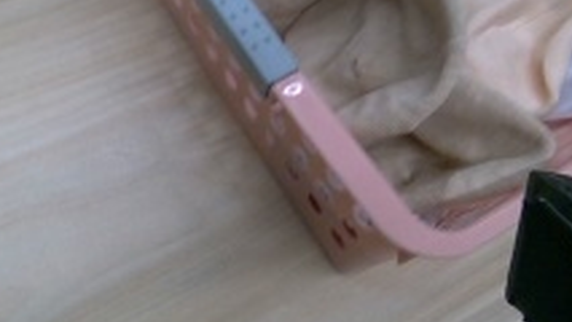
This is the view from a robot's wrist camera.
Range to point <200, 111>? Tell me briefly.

It's about 9.9 inches away.

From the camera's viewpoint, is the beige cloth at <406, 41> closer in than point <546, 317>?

No

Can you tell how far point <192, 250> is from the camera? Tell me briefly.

9.0 inches.

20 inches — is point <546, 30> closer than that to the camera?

Yes

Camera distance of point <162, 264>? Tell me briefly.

I'd say 8.9 inches.

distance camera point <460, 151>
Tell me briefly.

Depth: 8.4 inches.

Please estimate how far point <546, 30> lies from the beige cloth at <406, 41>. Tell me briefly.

Estimated: 3.5 inches.

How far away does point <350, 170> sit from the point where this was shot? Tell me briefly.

Looks like 6.4 inches.

